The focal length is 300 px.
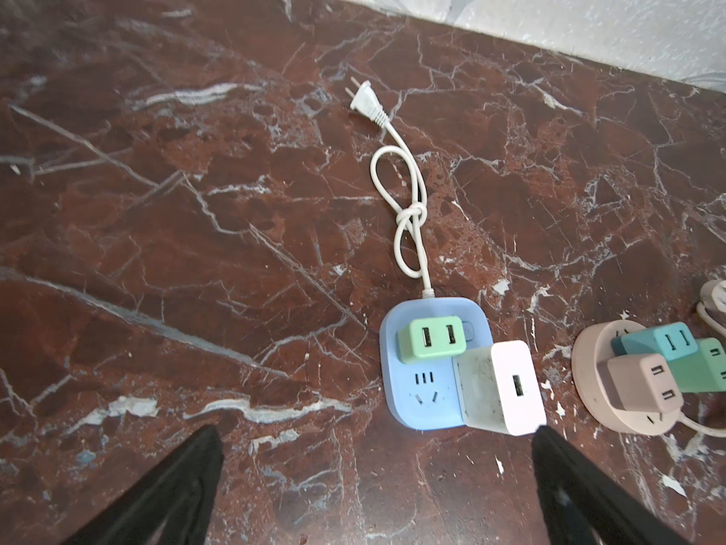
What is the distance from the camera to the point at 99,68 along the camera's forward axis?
31.8 centimetres

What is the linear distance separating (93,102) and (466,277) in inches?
15.66

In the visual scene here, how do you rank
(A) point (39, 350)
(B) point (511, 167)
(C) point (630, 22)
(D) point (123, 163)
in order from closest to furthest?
1. (A) point (39, 350)
2. (D) point (123, 163)
3. (B) point (511, 167)
4. (C) point (630, 22)

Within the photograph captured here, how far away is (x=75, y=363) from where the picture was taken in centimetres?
24.0

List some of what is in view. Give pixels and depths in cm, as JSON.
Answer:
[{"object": "white plug", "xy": [501, 387], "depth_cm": 19.7}, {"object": "pale green plug", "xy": [433, 339], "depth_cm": 21.1}, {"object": "blue square socket strip", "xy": [410, 400], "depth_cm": 24.0}]

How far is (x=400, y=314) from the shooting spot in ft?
0.851

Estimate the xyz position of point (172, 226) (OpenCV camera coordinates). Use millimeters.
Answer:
(-168, -38, 282)

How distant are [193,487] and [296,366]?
18.1cm

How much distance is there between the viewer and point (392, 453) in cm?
25.4

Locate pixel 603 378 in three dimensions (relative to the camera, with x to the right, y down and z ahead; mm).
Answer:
(225, 92, 271)

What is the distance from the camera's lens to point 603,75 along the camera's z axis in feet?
1.537

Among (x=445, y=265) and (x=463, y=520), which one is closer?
(x=463, y=520)

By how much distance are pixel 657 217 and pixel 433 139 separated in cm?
32.9

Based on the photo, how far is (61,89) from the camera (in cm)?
30.5

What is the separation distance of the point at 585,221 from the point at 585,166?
0.084 metres

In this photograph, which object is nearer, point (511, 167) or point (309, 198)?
point (309, 198)

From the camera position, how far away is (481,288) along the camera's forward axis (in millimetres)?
315

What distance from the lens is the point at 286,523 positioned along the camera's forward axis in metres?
0.229
